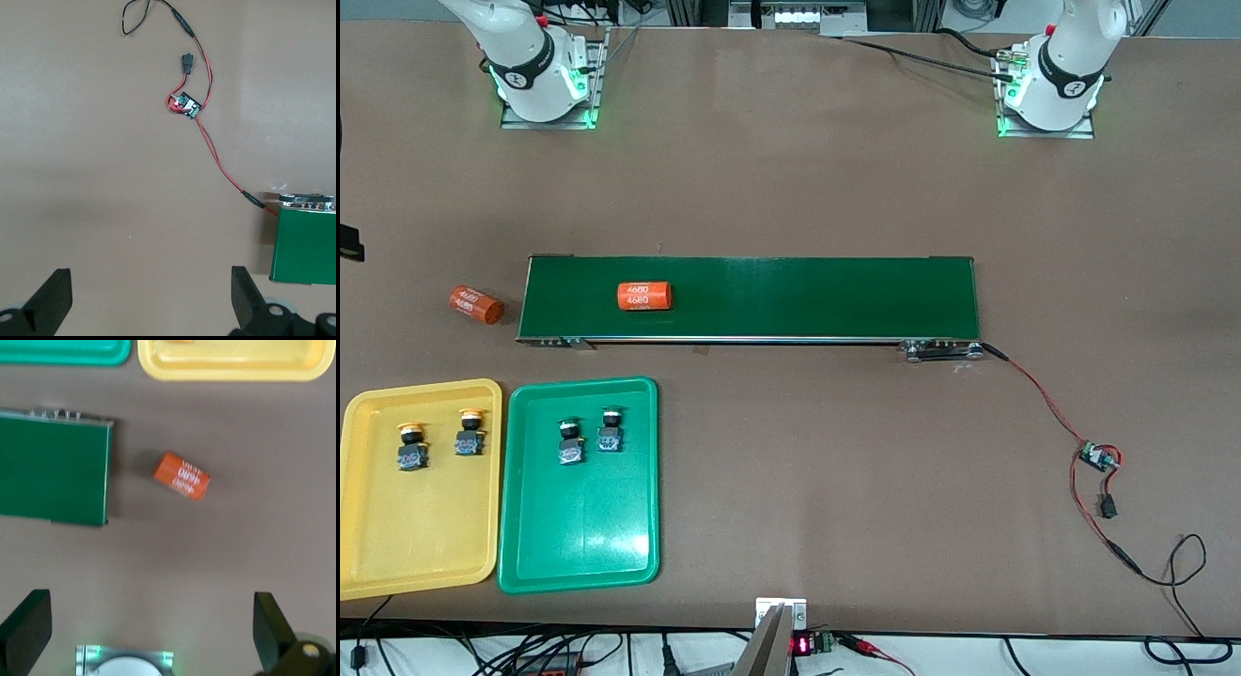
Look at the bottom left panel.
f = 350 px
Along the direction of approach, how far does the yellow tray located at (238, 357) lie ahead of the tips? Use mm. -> Roughly 350 millimeters ahead of the tips.
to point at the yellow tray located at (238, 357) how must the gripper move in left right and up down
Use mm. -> Shift it 99 millimeters to the right and 187 millimeters up.
